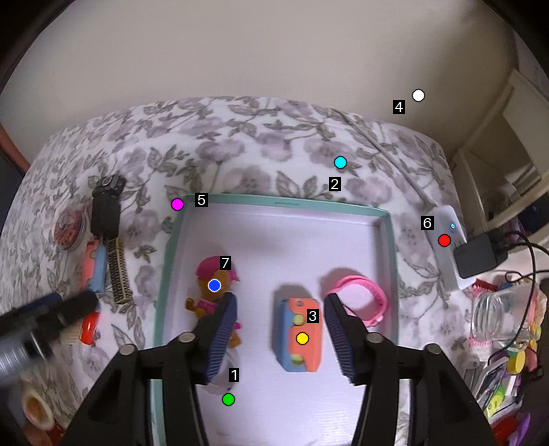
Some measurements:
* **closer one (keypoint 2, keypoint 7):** Keypoint 7
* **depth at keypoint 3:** 172 millimeters
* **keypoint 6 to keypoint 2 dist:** 179 millimeters
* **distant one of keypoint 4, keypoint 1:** Keypoint 4
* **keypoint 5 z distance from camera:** 244 millimeters
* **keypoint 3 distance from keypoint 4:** 450 millimeters
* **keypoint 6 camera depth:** 210 millimeters
